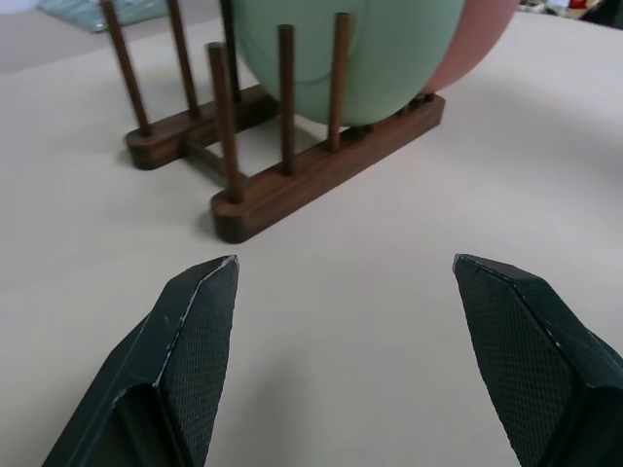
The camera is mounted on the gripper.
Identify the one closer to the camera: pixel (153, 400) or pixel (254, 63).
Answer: pixel (153, 400)
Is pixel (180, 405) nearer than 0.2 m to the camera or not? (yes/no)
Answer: Yes
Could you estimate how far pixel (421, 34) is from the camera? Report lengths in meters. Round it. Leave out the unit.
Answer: 0.18
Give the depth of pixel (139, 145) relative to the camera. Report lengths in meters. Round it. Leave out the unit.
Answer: 0.23
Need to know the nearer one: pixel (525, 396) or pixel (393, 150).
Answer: pixel (525, 396)
